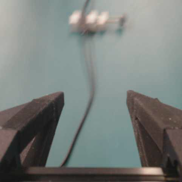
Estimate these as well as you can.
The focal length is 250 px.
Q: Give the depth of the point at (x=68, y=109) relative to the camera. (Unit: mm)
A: Looks like 357 mm.
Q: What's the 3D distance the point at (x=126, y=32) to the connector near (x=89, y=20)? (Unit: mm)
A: Approximately 76 mm.
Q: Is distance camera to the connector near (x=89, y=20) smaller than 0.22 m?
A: nope
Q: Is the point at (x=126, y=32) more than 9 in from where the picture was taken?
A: yep
